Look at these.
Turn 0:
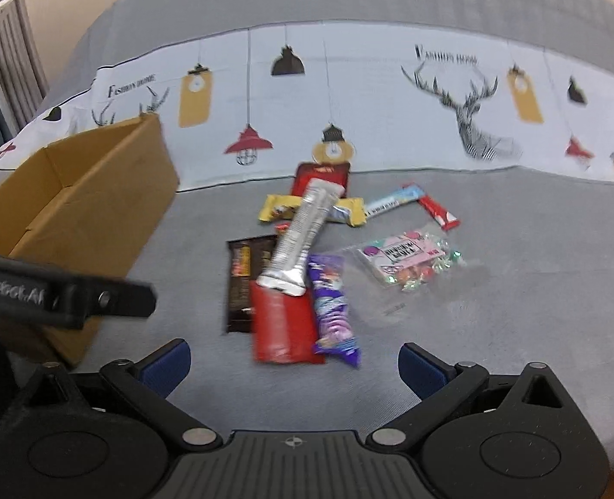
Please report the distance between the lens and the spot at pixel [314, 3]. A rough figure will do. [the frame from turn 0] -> around 487 millimeters
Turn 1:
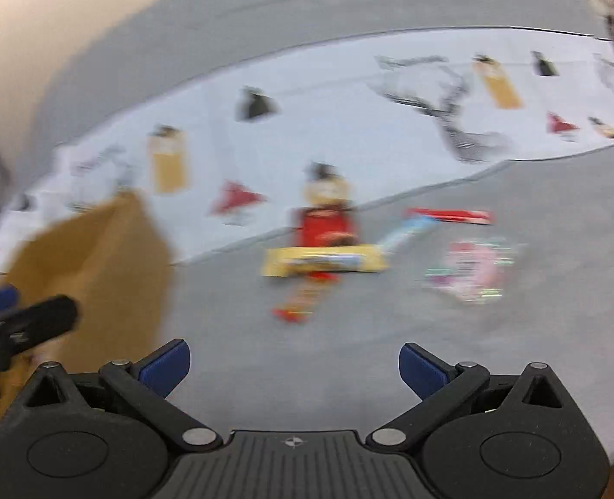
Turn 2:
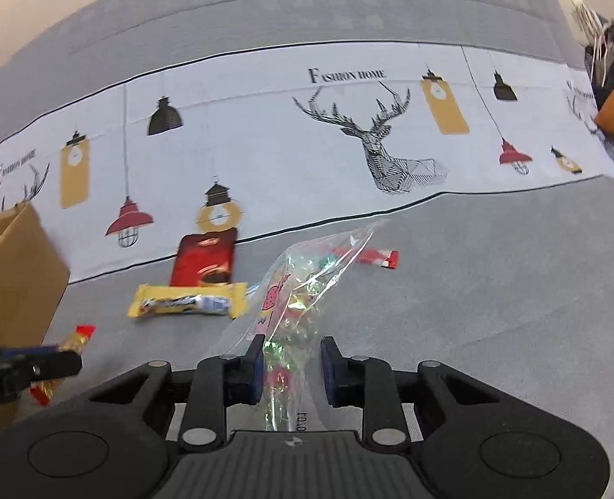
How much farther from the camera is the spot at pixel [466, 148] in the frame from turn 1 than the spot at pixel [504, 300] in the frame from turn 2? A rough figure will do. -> 181 millimeters
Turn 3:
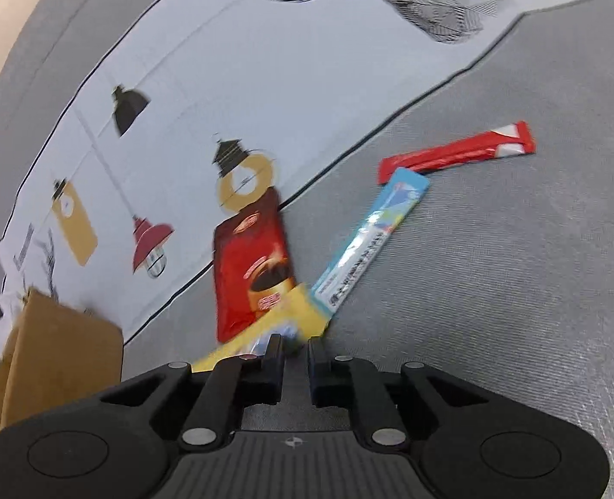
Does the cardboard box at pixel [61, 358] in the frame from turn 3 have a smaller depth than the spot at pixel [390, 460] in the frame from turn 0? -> no
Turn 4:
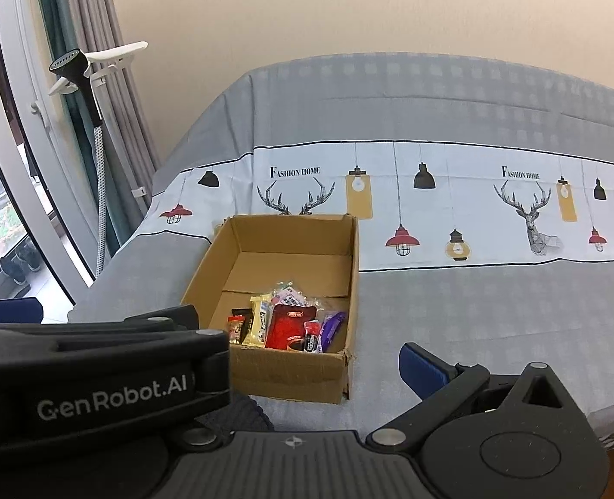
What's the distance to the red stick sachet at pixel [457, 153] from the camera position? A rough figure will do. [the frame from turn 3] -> around 170 millimeters
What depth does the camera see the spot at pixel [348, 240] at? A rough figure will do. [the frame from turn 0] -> around 353 millimeters
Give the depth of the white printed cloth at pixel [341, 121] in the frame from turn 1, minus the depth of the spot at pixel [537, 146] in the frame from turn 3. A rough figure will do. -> 342 millimeters
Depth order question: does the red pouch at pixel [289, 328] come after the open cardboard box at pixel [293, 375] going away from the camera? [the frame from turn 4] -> yes
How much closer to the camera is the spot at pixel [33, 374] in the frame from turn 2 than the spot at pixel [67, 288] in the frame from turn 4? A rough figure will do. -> 834 millimeters
